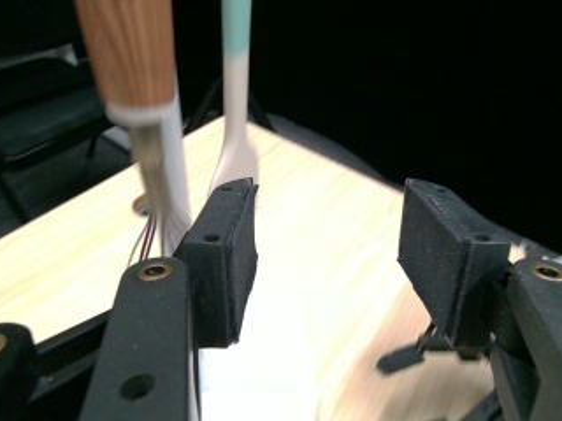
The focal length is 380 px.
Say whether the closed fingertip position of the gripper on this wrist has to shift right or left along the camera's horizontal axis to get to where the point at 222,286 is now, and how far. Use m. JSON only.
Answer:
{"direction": "left", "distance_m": 0.029}

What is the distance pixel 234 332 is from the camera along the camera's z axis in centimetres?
8.7

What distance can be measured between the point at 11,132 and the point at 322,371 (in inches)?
37.82

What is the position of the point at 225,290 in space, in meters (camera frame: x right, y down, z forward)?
(-0.011, 0.017, 0.081)

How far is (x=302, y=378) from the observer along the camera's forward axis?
35.1cm

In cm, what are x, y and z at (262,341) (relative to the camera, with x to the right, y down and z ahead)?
(-1.7, 12.8, 37.6)

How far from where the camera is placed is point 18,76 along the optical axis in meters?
1.115

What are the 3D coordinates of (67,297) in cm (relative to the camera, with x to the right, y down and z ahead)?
(-22.1, 9.0, 40.8)

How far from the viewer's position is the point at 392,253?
487mm

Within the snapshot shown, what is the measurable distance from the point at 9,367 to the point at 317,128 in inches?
66.29

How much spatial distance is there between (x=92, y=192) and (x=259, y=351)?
12.83 inches

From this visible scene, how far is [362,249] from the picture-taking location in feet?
1.594

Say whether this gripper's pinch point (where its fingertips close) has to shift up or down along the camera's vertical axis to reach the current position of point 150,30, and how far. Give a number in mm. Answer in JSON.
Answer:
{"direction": "up", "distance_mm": 52}

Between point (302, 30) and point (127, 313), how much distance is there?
157.5 centimetres

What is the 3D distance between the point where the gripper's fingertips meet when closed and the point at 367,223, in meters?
0.425

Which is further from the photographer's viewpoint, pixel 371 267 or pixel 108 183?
pixel 108 183

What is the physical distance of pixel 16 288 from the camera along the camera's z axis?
1.353 feet

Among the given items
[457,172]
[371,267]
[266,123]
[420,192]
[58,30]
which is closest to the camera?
[420,192]

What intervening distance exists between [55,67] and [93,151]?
18.46 inches

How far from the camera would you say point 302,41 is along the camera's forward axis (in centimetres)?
148.8

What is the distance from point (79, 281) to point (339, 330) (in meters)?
0.285

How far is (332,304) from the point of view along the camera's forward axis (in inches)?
16.72

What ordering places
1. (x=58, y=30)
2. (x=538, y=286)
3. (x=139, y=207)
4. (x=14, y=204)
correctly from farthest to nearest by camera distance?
(x=14, y=204), (x=58, y=30), (x=139, y=207), (x=538, y=286)

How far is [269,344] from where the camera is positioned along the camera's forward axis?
373mm

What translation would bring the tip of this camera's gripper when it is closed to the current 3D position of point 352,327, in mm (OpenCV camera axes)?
(60, 123, 294)

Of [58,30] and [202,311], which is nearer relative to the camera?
[202,311]

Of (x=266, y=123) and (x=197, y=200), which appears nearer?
(x=197, y=200)
